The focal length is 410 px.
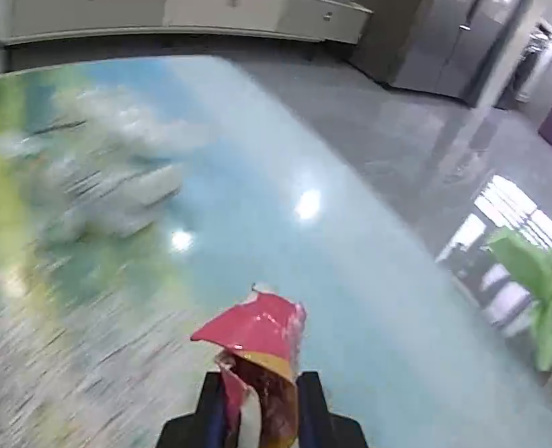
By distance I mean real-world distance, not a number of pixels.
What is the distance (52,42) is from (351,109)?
1355 mm

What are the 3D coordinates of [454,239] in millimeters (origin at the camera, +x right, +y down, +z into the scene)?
(575, 38, 1249)

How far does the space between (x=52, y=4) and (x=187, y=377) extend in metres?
1.52

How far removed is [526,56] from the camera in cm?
275.6

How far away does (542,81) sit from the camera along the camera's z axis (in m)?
3.20

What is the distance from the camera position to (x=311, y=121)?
5.027ft

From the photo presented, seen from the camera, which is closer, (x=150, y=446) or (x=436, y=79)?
(x=150, y=446)

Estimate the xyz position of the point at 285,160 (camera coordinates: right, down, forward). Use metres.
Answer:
(0.008, -0.054, 0.348)

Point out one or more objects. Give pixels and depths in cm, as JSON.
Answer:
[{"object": "crumpled red-and-pink wrapper", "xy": [259, 381], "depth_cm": 11.3}]

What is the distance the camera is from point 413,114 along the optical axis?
202.6cm

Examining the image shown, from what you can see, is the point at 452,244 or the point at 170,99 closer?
the point at 170,99

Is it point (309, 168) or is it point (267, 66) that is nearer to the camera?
point (309, 168)

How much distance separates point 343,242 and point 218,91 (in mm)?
222

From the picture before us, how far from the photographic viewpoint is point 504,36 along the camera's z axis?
231.2 cm

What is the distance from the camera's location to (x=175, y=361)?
0.19 m

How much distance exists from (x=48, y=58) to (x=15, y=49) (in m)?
0.18

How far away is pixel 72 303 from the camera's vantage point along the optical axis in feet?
0.63

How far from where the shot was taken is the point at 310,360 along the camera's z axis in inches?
8.29
